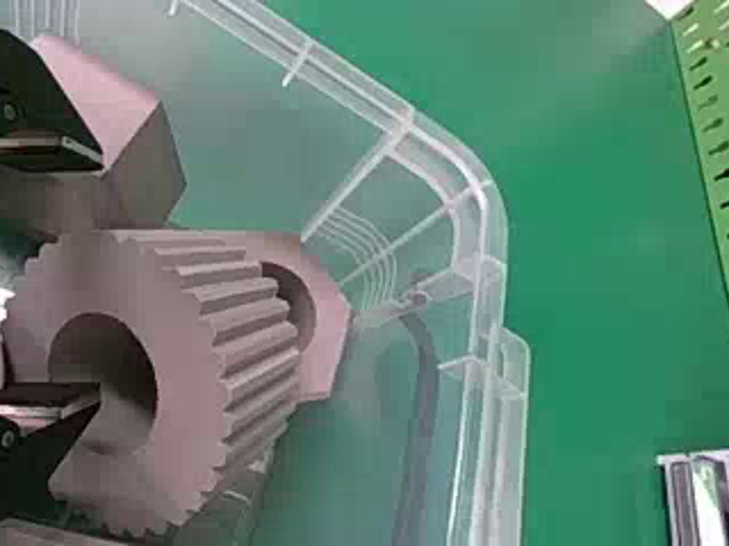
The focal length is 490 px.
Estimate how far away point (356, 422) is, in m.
0.204
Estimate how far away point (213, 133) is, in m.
0.223
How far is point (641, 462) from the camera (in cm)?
38.6
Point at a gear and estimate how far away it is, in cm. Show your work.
Position in the image: (146, 312)
Endpoints: (115, 233), (204, 501)
Size in pixels = sqrt((204 - 115)^2 + (501 - 233)^2) = 282 px
Physical size: about 8.9 cm
Distance from the camera = focal length * physical size / size in pixels = 490 * 8.9 / 282 = 15.5 cm
